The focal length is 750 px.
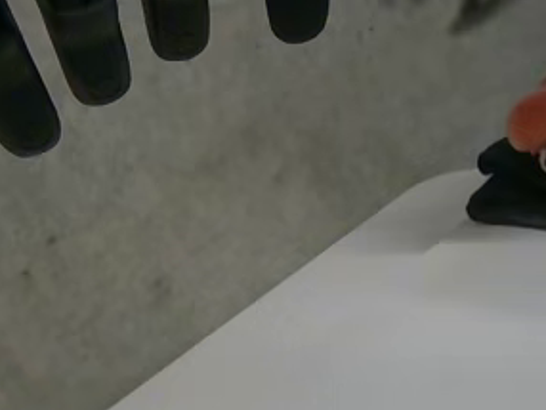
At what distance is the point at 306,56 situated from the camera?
923 millimetres

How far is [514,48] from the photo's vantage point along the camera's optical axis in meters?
1.20

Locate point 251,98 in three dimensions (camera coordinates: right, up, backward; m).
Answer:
(-0.023, 0.117, -0.867)

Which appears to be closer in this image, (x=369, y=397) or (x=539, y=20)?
(x=369, y=397)

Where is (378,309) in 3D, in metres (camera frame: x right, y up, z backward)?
(0.096, -0.096, -0.669)

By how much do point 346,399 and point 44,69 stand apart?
41.2cm

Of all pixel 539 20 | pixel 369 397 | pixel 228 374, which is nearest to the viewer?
pixel 369 397

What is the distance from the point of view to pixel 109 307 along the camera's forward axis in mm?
736

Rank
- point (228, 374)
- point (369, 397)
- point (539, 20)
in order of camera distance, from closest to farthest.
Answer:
point (369, 397) → point (228, 374) → point (539, 20)

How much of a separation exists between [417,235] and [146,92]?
0.32m

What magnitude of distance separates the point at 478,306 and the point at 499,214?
16.6 centimetres

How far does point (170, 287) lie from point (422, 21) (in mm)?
539

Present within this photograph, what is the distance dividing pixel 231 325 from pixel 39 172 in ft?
0.82

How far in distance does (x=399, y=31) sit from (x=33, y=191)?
55.4cm

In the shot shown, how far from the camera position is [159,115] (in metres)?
0.79

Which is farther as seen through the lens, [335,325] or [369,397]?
[335,325]

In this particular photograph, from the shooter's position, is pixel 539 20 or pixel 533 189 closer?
pixel 533 189

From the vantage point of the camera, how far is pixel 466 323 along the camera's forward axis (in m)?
0.57

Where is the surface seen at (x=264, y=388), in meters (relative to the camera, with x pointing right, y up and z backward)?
(-0.007, -0.154, -0.616)

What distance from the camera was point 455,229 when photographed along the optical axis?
0.79 meters

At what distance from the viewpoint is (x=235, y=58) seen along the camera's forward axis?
85.8 cm

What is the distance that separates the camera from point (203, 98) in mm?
826

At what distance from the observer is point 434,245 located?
2.533ft
